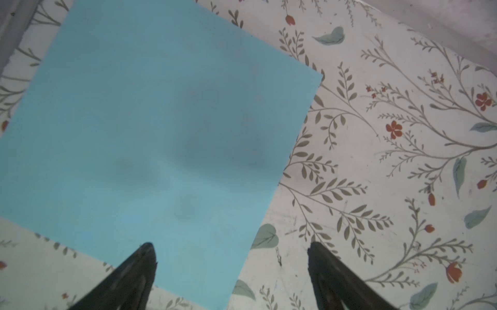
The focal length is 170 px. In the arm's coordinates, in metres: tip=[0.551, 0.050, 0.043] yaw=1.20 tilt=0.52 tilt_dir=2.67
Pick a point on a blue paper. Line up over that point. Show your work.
Blue paper: at (147, 142)
Spot straight below the gripper: (229, 226)
Error right in the image ≈ -0.062 m
Error up in the image ≈ 0.062 m
Image right, in the arm's axes = (cos(yaw), sin(yaw)) = (cos(1.20), sin(1.20)) = (0.362, 0.932)
Image up, in the arm's axes = (-sin(yaw), cos(yaw)) = (-0.932, 0.362)
Move = error right · image right + error up · image up = -0.062 · (0.362, 0.932) + 0.062 · (-0.932, 0.362) = (-0.080, -0.035) m
Goal = tip + move = (0.551, 0.050) + (-0.080, -0.035) = (0.471, 0.015) m
Length of the move = √((-0.080)² + (-0.035)²) = 0.087 m
Lined up before the move (within 0.02 m)? 0.087 ≥ 0.02, so no
